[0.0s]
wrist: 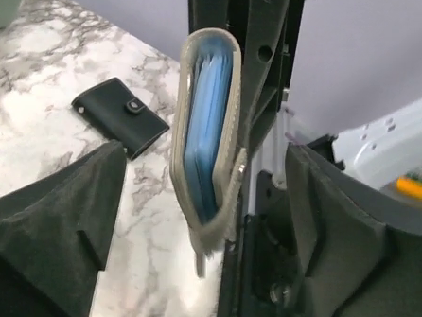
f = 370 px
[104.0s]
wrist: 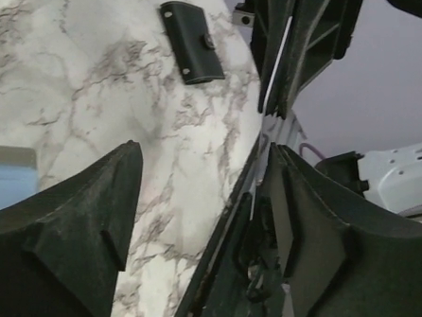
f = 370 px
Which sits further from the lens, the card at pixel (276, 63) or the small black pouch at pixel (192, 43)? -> small black pouch
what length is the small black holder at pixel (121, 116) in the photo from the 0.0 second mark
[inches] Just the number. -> 4.1
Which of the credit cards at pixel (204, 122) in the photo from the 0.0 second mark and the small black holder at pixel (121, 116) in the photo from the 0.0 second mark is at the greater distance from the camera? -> small black holder
